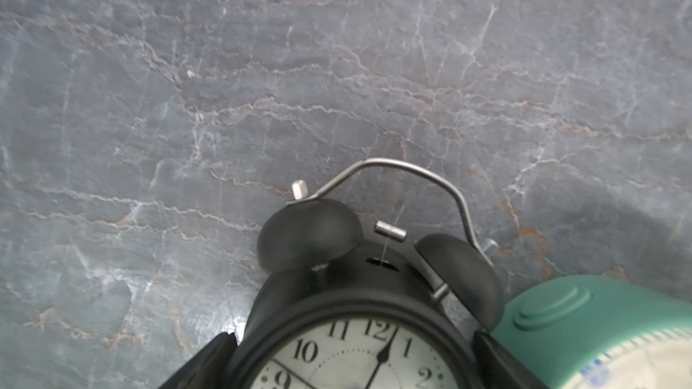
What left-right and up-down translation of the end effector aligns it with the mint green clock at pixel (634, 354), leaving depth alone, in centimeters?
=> right by 10.2; down by 0.6
